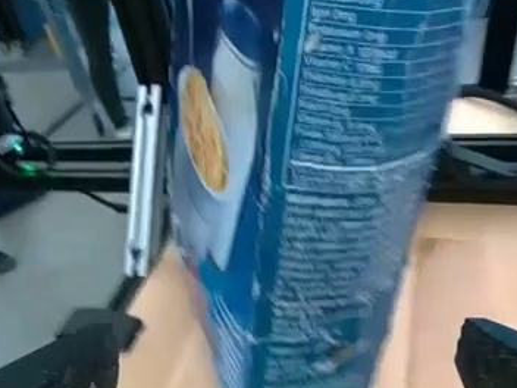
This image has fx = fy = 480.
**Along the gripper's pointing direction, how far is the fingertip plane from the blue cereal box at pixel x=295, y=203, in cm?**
Around 4.7 centimetres.

